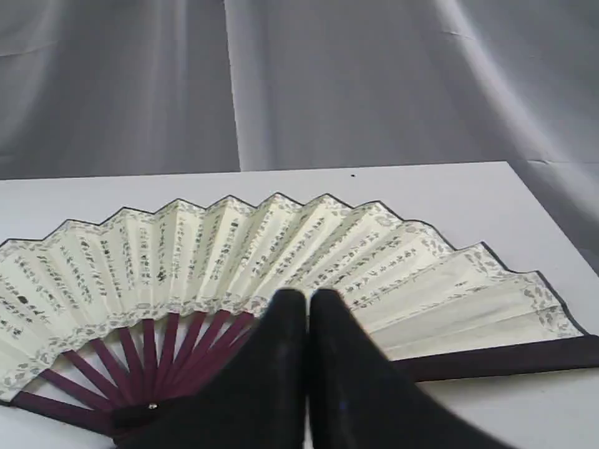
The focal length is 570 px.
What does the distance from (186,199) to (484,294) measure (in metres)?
0.34

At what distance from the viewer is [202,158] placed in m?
1.47

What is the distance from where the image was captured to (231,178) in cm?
68.2

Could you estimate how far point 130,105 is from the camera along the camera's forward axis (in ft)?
4.65

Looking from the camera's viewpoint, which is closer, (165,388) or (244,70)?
(165,388)

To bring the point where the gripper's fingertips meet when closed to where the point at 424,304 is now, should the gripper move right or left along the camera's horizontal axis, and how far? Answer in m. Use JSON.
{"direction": "right", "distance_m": 0.097}

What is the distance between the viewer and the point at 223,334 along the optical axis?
16.29 inches

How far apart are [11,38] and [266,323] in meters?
1.51

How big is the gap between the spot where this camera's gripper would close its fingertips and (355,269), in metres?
0.36

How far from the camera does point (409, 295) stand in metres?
0.45

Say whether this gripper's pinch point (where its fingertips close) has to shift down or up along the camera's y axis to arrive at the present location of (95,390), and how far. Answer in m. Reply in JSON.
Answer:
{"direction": "down", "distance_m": 0.088}

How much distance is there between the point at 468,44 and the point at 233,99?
591 mm

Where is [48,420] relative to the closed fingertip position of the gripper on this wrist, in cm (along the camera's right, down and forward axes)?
(-16.1, 10.2, 25.0)

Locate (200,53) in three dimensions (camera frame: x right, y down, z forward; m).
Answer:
(-0.241, -0.417, 1.360)

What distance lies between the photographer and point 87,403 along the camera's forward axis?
37.8 centimetres

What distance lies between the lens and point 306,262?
0.49m

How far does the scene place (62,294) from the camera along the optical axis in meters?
0.49

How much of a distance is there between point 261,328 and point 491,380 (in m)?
0.33

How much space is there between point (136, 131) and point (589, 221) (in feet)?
4.10

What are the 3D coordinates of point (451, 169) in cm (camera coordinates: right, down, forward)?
(18.0, -6.6, 67.0)

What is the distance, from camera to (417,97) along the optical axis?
140.4 cm

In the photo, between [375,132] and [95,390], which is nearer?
[95,390]

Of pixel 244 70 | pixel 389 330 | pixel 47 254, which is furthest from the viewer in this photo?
pixel 244 70

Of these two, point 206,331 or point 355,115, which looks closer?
point 206,331

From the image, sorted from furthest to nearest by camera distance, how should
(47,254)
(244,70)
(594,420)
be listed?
(244,70) > (47,254) > (594,420)

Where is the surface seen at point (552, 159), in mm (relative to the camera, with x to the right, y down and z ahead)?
(666, -170, 1489)

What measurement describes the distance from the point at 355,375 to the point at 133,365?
34.8cm
